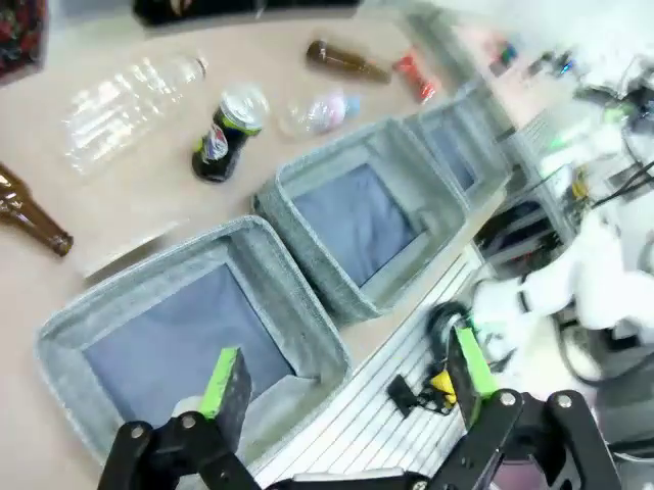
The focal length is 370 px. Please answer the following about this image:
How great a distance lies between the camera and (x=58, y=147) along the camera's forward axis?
35.7cm

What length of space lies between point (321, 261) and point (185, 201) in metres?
0.19

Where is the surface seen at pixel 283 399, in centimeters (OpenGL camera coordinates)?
(-5.3, -18.1, -42.3)

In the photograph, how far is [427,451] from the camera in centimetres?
70.8

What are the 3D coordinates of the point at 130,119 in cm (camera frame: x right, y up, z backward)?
(-26.1, 17.3, -42.2)

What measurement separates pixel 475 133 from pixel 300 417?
29.40 inches

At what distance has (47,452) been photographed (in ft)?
0.84

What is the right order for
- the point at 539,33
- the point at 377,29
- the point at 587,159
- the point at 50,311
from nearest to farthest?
the point at 50,311 < the point at 377,29 < the point at 587,159 < the point at 539,33

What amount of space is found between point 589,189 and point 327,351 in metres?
2.28

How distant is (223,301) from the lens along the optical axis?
16.81 inches

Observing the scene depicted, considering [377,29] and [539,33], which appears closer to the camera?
[377,29]

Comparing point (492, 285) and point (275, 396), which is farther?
point (492, 285)

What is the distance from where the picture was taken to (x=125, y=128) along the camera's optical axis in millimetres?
415

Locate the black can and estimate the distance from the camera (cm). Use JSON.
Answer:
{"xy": [223, 138], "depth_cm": 40.2}

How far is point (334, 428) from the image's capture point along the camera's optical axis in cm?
60.6

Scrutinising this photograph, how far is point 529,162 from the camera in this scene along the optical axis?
161.7 centimetres

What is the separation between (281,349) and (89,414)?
24.3 cm

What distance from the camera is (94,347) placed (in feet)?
1.06
